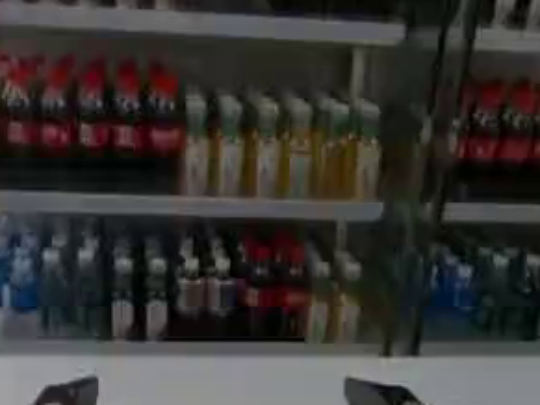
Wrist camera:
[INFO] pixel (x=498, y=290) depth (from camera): 1.46 m
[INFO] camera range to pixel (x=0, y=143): 1.16 m
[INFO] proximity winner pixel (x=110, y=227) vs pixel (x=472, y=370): pixel (x=472, y=370)
